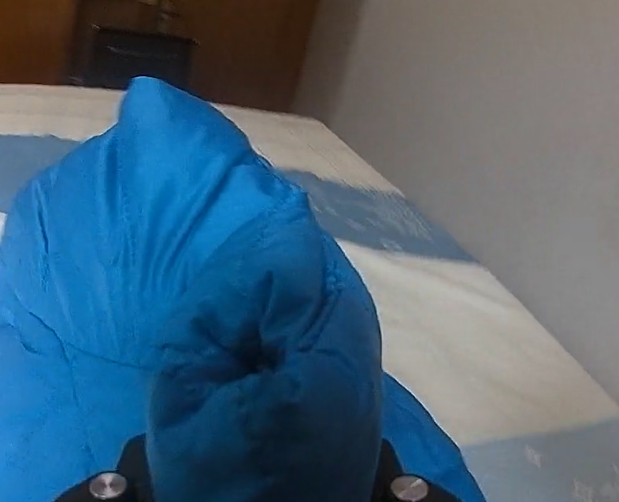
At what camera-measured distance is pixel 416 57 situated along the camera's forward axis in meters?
1.830

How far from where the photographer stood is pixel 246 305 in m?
0.081

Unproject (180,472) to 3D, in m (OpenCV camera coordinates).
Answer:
(-0.019, 0.034, 0.066)

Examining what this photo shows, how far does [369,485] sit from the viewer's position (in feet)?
0.259

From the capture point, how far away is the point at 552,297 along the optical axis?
1.163m

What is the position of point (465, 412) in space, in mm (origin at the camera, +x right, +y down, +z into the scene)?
(155, 154, 435)

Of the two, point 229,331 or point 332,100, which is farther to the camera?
point 332,100

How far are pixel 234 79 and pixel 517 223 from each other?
2.115 metres

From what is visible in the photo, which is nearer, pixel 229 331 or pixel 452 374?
pixel 229 331

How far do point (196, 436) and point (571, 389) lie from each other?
595 mm

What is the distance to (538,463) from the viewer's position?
15.40 inches

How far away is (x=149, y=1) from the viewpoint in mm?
2346

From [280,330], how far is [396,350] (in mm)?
439

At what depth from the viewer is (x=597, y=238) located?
1.040 metres

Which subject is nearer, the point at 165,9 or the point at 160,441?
the point at 160,441

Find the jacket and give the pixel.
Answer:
(178, 250)

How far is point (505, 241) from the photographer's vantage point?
53.41 inches
